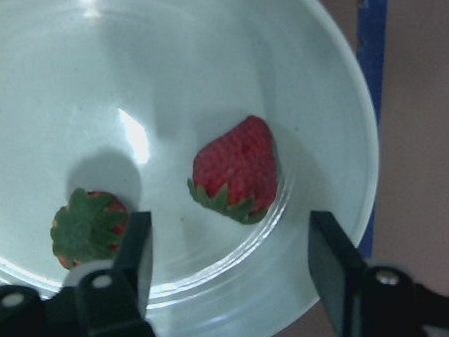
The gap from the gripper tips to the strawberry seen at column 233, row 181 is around 24 mm.
